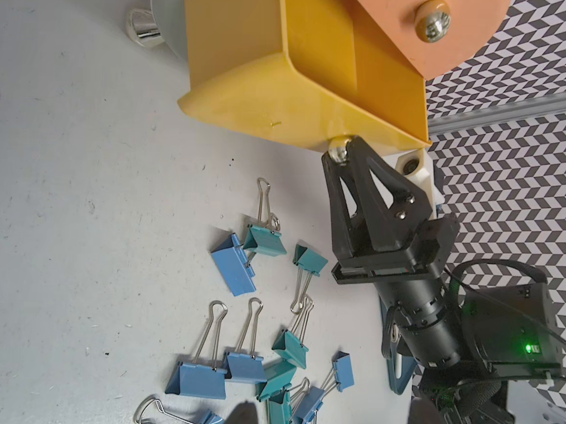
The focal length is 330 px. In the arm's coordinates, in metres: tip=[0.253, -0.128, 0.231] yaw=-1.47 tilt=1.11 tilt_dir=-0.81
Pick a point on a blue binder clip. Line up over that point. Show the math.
Blue binder clip: pixel (197, 379)
Where the gripper would land: (35, 330)
Offset right in the image: about 0.115 m
Offset up in the image: about -0.057 m
Image right, in the arm's axes = (cos(yaw), sin(yaw)) = (cos(-1.47), sin(-1.47)) = (0.101, -0.995)
Image up, in the arm's axes = (-sin(yaw), cos(yaw)) = (0.995, 0.101)
Move = offset right * image right + offset up * image up = 0.115 * (0.101, -0.995) + (-0.057) * (0.995, 0.101) = (-0.045, -0.120) m
Target = tip + move = (0.253, -0.128) + (-0.045, -0.120) = (0.208, -0.248) m
Length of the move = sqrt((-0.045)^2 + (-0.120)^2) = 0.128 m
Lined up already (within 0.02 m)? 0.128 >= 0.02, so no
